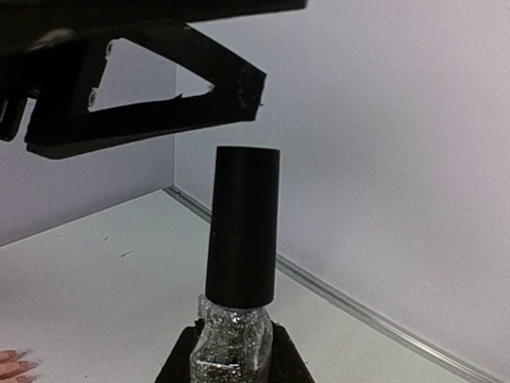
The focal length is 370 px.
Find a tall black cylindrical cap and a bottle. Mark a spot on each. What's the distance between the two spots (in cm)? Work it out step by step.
Tall black cylindrical cap: at (241, 254), depth ≈ 7.8 cm
Bottle: at (230, 363), depth ≈ 6.9 cm
Offset across the image ≈ 2.2 cm
Depth offset = 7.8 − 6.9 = 0.9 cm
Distance = √(offset across the image² + depth offset²) = √(2.2² + 0.9²) = 2.4 cm
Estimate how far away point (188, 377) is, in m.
0.068
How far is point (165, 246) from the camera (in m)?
0.664
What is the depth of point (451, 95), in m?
0.407
